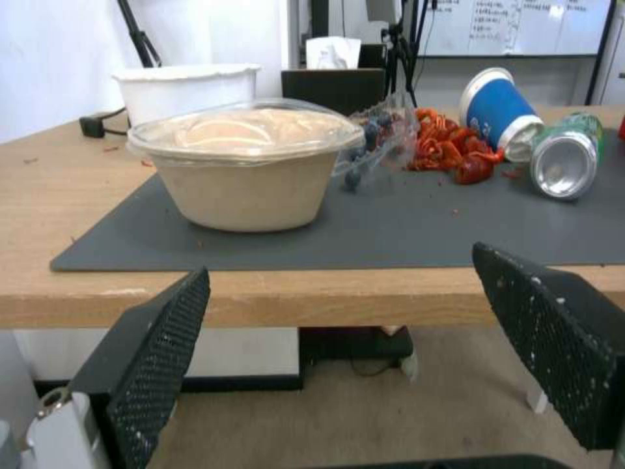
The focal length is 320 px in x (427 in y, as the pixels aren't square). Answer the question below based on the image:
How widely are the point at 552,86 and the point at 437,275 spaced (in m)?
3.171

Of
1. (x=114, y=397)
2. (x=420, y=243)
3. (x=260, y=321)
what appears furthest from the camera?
(x=420, y=243)

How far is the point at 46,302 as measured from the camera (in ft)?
0.746

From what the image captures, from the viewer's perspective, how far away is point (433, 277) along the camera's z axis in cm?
23.5

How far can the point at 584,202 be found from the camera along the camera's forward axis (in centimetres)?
33.0

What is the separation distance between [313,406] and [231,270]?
37.14 inches

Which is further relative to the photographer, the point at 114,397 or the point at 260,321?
the point at 260,321

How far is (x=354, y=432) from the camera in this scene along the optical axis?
101.4cm

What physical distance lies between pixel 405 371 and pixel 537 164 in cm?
96.2

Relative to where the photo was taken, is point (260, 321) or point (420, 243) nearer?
point (260, 321)

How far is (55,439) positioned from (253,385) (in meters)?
1.154

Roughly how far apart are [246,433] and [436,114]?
90.3 cm

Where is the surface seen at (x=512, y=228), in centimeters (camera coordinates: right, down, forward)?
(18.6, -0.7, 29.2)

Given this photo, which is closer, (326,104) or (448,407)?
(326,104)

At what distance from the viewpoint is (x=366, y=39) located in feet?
8.434

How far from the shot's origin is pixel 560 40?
7.767 feet

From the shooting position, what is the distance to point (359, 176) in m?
0.358

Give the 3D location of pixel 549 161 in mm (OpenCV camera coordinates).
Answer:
(253, -61, 334)

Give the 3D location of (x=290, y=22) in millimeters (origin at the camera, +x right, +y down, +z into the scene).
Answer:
(-53, -391, 762)

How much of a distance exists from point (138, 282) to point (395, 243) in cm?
20.6

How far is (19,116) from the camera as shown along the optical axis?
815 millimetres

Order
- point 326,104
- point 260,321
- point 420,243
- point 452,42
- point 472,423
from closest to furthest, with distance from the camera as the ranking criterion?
point 260,321 → point 420,243 → point 326,104 → point 472,423 → point 452,42

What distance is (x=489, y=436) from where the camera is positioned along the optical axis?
100.5 centimetres
